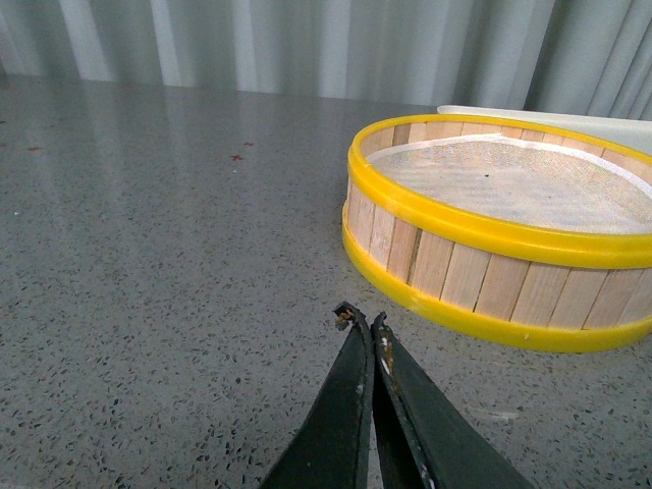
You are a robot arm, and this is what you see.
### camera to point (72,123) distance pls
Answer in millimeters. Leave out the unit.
510

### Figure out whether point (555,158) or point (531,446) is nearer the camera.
point (531,446)

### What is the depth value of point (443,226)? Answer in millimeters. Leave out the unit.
196

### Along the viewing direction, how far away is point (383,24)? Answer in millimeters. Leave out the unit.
682

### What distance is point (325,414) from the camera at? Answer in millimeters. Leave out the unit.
68

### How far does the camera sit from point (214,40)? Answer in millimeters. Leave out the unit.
698

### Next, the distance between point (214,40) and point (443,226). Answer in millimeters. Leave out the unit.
662

